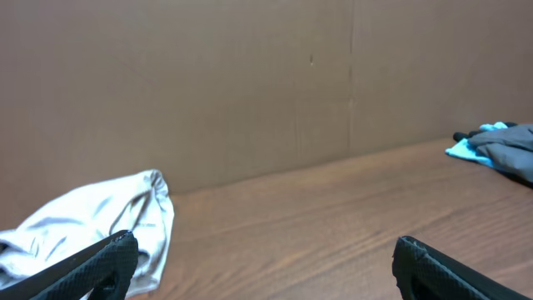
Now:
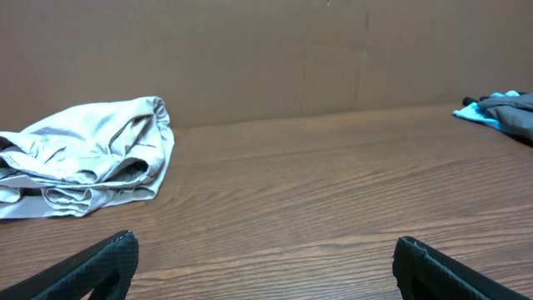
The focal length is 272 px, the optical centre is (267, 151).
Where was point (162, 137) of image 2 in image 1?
[162, 210]
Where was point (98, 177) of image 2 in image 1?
hidden
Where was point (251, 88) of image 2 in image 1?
[246, 149]
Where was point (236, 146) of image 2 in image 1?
[235, 212]
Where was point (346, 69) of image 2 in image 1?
[337, 120]
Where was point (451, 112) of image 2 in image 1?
[444, 151]
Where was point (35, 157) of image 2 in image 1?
[36, 254]
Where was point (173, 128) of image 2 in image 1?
[172, 196]
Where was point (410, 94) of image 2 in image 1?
[402, 135]
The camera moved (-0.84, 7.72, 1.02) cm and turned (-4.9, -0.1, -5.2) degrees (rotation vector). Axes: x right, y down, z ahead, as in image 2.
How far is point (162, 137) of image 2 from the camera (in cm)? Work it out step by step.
Match in image 1: (162, 210)
Lens distortion: small
Corrected for the turn = (162, 210) rotated by (4.9, 0.1, 5.2) degrees = (160, 176)
Shift in y = 176 - 137 = 39 px
Pixels from centre = 176 - 151 = 25 px
Depth = (focal length · move down - pixels from centre · move ahead) / shift = (272 · 7.72 - 25 · 1.02) / 39 = (2099.84 - 25.5) / 39 = 2074.34 / 39 = 53.2 cm
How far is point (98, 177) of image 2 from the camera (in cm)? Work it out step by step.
Match in image 1: hidden, so can't triangulate
Depth ≈ 36.1 cm
